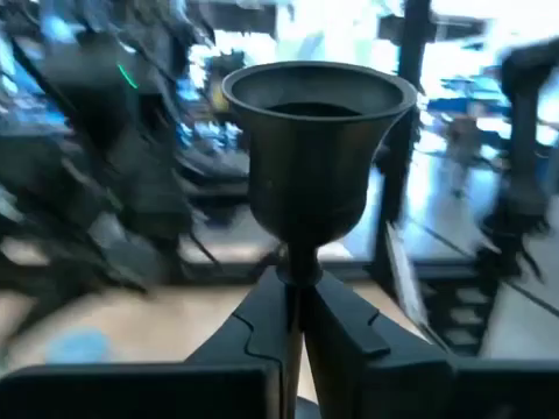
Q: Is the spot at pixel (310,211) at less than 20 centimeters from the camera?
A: yes
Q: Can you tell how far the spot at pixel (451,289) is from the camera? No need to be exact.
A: approximately 67 centimeters
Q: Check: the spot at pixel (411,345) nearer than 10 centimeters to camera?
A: yes
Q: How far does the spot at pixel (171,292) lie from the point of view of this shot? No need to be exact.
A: approximately 57 centimeters
